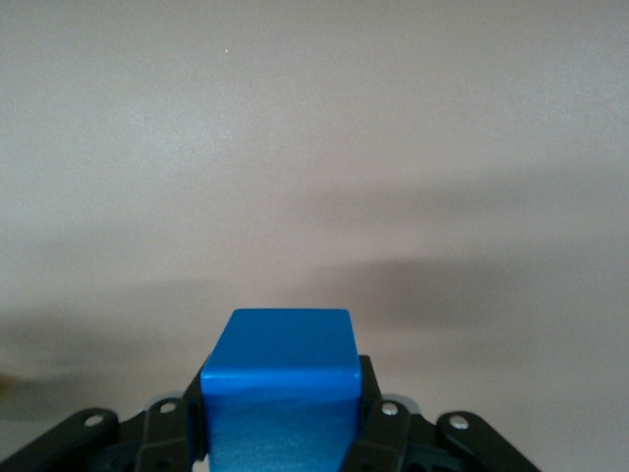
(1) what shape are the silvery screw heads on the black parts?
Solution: round
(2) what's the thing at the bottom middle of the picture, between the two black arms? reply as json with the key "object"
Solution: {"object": "blue block"}
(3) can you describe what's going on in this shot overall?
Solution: a blue block sits at the bottom of the view between the black arms of a gripper. behind it is a plain, pale greyish surface with some soft, blurry shadows, and there's a small brownish-orange patch at the left edge.
(4) Quick one: depth of the blue block located at (279, 379)?
Solution: approximately 12.3 centimetres
